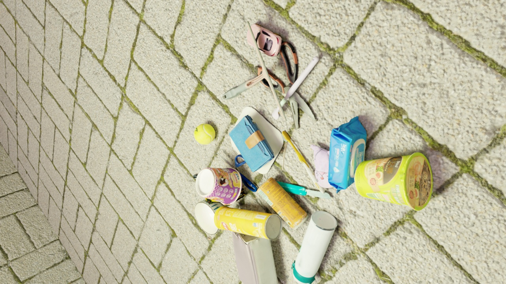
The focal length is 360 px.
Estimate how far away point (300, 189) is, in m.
0.967
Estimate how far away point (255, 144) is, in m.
0.950
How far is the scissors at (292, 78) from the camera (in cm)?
89.3
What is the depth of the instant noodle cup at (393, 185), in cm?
74.1
